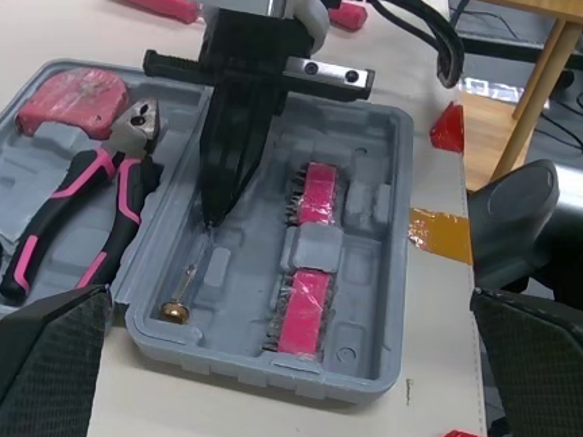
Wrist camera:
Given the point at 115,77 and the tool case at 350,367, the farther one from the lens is the point at 115,77.
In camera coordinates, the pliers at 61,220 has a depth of 268mm.
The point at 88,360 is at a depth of 87mm.
